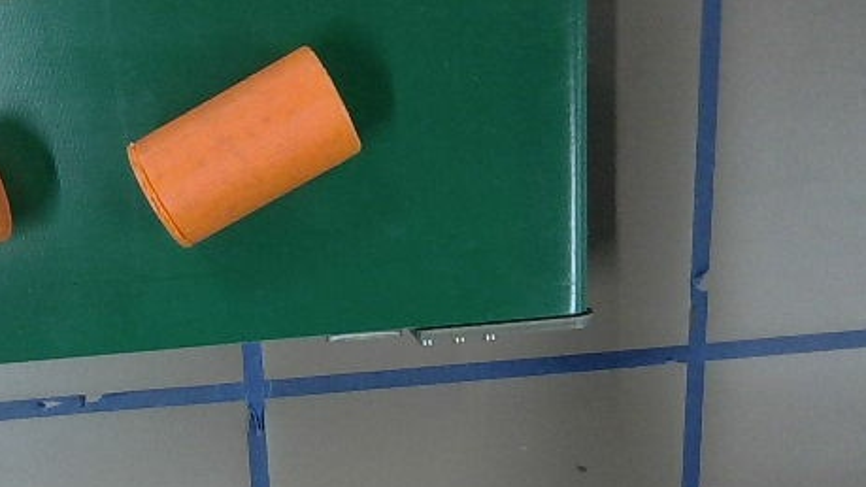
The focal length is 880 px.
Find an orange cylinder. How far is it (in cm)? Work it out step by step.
Location: (276, 131)
Endpoints: (149, 201), (338, 95)
Size in pixels = √((338 − 149)² + (201 − 95)²) = 217 px
Physical size ≈ 8.2 cm
Distance from the camera = focal length × physical size ÷ size in pixels = 880 × 8.2 ÷ 217 = 33.3 cm
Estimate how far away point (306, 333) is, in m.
0.381
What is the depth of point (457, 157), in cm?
37.0
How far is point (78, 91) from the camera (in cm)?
35.6
